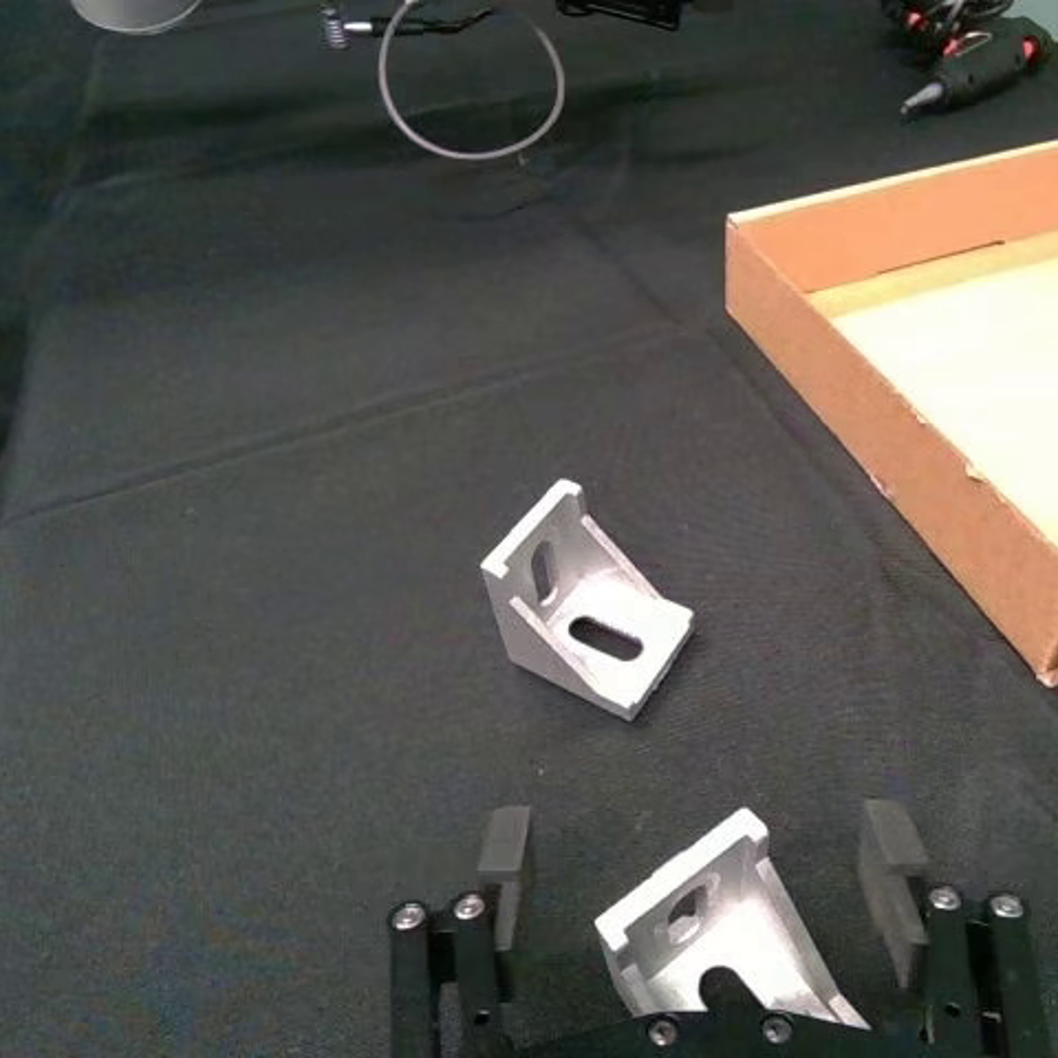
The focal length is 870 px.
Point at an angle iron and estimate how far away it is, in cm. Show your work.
Location: (724, 951)
Edges: (628, 1009), (800, 920)
Apparent size = sqrt((800 - 628)^2 + (1009 - 920)^2) = 194 px
Actual size ≈ 3.7 cm
Depth = focal length * actual size / apparent size = 870 * 3.7 / 194 = 16.6 cm
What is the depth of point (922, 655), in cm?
23.3
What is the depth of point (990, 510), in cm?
22.2
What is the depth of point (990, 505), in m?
0.222
